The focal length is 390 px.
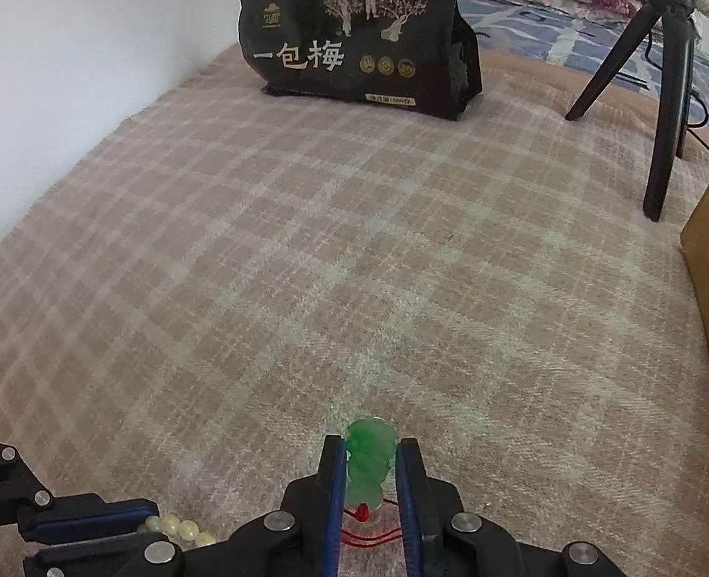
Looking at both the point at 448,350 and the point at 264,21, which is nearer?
the point at 448,350

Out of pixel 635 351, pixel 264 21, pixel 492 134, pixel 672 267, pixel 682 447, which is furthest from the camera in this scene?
pixel 264 21

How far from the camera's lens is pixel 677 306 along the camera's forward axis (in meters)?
0.159

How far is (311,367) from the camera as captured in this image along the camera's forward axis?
0.171 meters

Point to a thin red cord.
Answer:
(371, 529)

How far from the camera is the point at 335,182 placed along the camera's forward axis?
25.4 cm

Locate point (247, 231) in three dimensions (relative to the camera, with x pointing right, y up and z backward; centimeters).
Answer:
(-6.7, 3.7, -23.7)

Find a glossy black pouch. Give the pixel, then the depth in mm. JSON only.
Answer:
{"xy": [356, 34], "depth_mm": 285}

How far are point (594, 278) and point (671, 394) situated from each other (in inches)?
2.89

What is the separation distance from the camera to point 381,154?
0.878ft

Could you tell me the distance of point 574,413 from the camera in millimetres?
137

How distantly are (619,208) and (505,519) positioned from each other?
0.679ft

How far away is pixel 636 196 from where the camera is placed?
0.219 m

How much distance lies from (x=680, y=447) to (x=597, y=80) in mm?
289

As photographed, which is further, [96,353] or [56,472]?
[96,353]

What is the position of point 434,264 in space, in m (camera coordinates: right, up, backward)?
(0.041, 0.013, -0.197)

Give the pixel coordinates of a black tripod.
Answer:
(668, 65)

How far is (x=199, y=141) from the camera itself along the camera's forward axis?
33.5 centimetres

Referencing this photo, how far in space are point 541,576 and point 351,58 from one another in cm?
36.3

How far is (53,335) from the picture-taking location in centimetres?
21.8

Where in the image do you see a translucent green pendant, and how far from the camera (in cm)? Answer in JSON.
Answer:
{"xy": [371, 466], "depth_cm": 11.3}
